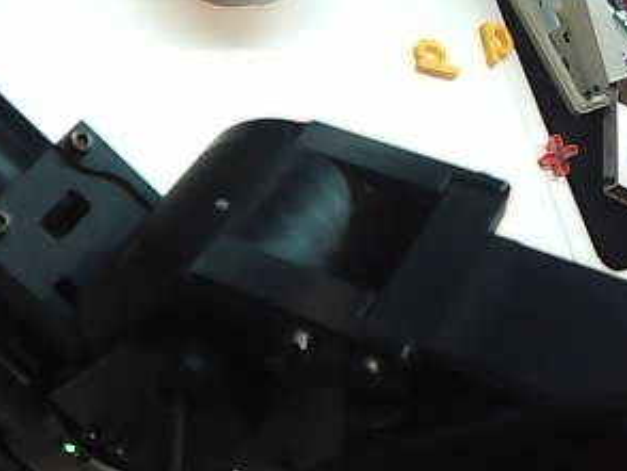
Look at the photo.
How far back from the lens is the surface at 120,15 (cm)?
53.1 cm

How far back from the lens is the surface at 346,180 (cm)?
18.9 cm

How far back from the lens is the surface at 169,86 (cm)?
53.0 cm

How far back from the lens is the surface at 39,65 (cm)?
49.0 cm

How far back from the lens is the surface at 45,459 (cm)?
23.1 cm

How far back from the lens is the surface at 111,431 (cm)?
19.4 cm

